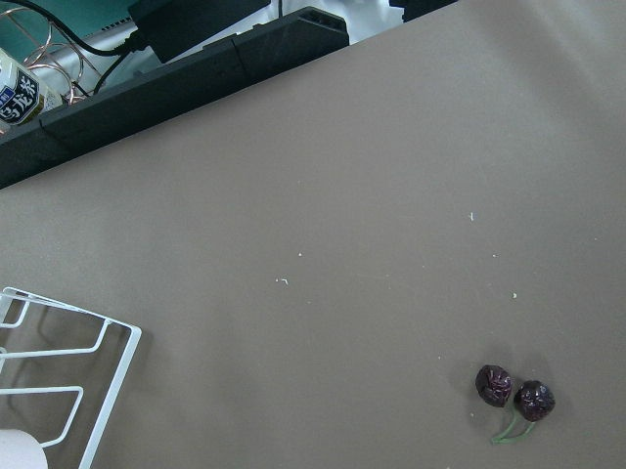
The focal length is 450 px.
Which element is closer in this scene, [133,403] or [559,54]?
[133,403]

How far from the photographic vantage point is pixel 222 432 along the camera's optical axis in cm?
35.2

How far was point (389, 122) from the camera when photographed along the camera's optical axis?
413 millimetres

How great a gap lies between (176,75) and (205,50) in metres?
0.034

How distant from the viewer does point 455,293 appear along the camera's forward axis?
0.361 m

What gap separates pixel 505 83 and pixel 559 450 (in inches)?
11.98

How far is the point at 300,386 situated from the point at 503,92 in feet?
1.018

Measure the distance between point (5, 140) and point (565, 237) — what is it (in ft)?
1.579

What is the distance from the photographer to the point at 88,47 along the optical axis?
521mm

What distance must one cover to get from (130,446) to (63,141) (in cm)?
27.5

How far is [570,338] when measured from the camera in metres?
0.342

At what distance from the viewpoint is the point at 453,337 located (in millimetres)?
352

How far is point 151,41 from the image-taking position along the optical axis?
55.4cm

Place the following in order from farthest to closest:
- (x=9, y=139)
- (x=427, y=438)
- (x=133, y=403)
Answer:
(x=9, y=139)
(x=133, y=403)
(x=427, y=438)

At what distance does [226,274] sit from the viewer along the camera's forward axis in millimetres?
389

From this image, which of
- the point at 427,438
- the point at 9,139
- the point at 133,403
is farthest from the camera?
the point at 9,139

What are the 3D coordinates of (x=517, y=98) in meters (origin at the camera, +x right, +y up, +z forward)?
(0.182, 0.124, 0.405)

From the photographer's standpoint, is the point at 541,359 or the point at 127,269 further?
the point at 127,269

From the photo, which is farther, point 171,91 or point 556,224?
point 171,91

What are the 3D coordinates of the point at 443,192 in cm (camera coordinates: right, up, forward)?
(11.1, 3.8, 38.7)

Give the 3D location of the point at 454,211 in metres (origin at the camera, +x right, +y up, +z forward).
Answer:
(0.118, 0.022, 0.381)

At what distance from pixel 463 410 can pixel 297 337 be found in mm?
135

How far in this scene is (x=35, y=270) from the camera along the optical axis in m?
0.411
